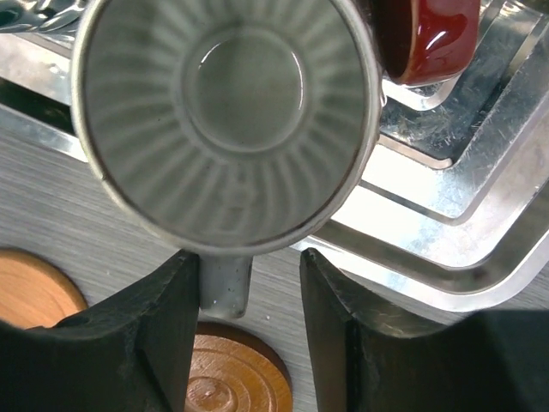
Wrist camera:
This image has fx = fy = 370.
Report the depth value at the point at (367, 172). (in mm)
Roughly 185 millimetres.
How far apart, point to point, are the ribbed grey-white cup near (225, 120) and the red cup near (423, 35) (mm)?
My estimate is 68 millimetres.
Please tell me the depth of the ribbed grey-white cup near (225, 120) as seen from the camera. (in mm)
About 132 millimetres from the camera.
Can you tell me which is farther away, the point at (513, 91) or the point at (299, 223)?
The point at (513, 91).
